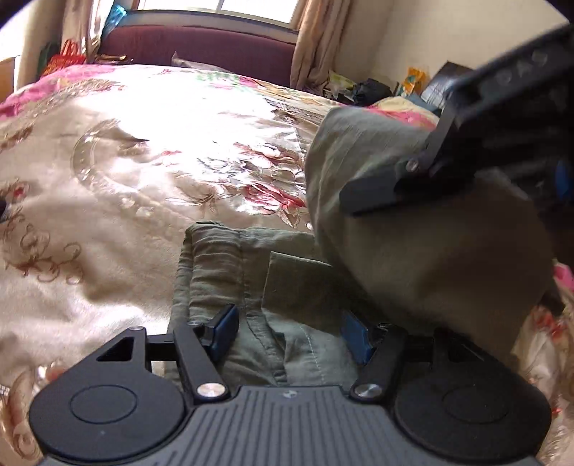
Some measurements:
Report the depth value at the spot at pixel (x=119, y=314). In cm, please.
around 15.3 cm
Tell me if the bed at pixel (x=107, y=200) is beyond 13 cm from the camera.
yes
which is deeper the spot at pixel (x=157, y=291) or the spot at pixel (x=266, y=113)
the spot at pixel (x=266, y=113)
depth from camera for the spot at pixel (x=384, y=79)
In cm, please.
around 183.9 cm
